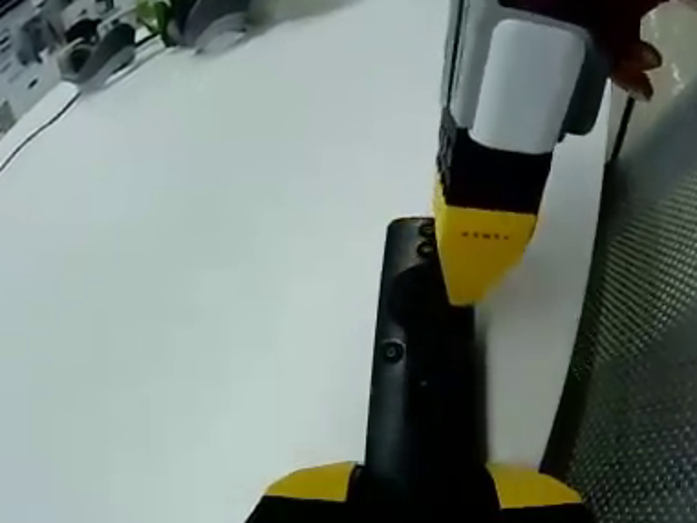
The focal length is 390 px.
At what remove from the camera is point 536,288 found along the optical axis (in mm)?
156

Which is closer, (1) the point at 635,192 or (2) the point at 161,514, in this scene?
(2) the point at 161,514

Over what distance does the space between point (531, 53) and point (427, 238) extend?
3.66 inches

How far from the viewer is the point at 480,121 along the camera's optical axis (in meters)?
0.079

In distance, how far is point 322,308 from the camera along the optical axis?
0.558 feet

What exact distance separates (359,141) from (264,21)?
1.331 feet

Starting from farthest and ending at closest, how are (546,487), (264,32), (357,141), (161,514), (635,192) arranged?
(264,32) > (357,141) > (635,192) > (161,514) > (546,487)

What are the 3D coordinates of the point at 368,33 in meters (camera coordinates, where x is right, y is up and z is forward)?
(0.011, 0.256, 0.382)

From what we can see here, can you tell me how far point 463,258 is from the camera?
113 mm

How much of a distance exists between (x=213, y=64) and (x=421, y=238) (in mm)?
398

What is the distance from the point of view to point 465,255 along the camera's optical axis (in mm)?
112

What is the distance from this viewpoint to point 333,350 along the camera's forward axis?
0.515 ft

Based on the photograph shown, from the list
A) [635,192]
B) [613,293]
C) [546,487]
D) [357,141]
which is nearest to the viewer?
[546,487]

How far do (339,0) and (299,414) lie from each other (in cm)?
60.2

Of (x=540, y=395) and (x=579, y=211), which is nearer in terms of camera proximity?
(x=540, y=395)

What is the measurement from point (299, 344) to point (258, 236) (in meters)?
0.071

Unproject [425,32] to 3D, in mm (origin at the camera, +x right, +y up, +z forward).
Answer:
(73, 254, 367)

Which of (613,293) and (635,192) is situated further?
(635,192)

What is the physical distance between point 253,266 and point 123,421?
104mm

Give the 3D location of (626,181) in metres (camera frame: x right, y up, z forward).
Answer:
(0.160, 0.049, 0.180)

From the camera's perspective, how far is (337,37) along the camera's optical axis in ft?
1.273

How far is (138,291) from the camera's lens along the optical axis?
0.199 m

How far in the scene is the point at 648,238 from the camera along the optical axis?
144 mm
